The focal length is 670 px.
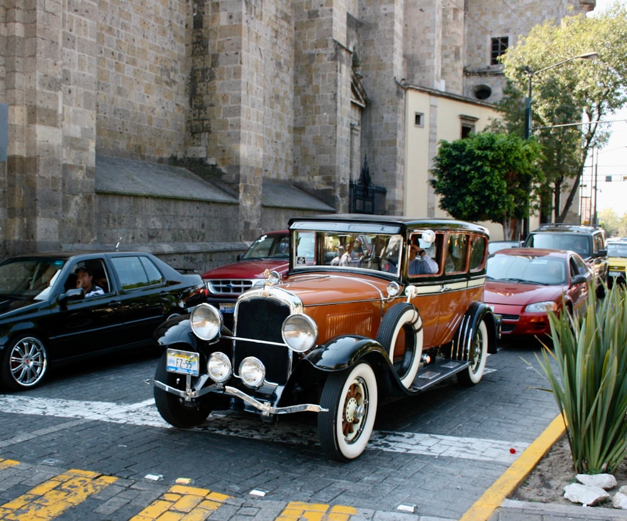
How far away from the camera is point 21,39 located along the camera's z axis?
500 inches

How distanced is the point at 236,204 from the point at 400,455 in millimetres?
15006

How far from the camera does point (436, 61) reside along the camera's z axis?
113ft

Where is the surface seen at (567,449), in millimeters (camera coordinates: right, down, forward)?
(1999, 1484, 5238)

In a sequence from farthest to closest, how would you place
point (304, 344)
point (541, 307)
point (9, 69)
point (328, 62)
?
point (328, 62), point (9, 69), point (541, 307), point (304, 344)

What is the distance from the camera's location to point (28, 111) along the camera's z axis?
12.7m

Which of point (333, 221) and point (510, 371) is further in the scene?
point (510, 371)

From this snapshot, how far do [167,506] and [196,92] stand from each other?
17.4 meters

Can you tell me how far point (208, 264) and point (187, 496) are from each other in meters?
14.5

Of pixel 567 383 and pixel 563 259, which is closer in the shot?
pixel 567 383

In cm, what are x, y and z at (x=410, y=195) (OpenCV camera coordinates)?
(474, -317, 3238)

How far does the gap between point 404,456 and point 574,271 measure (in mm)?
7778

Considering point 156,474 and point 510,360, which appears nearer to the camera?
point 156,474

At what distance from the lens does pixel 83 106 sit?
1413 centimetres

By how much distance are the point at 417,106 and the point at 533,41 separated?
5.93 m

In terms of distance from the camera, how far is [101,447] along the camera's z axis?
5.29 meters

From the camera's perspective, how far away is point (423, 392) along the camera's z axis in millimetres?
7594

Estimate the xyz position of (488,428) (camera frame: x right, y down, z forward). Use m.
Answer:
(1.60, 1.53, 6.08)

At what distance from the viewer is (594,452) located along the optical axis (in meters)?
4.49

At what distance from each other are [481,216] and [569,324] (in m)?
22.0

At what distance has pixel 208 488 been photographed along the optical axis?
4488 mm

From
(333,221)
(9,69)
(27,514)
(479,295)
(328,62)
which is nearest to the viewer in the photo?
(27,514)

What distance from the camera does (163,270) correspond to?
9.61 meters
